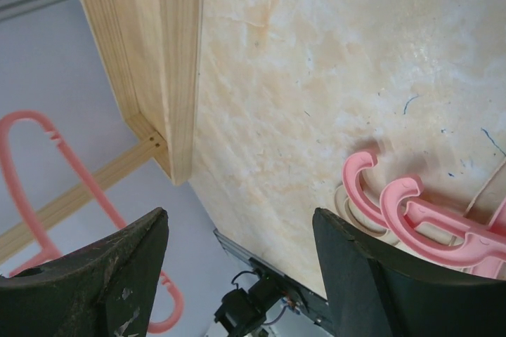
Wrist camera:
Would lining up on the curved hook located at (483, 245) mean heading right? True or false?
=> true
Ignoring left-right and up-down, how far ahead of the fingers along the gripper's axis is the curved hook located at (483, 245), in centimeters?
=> 1 cm
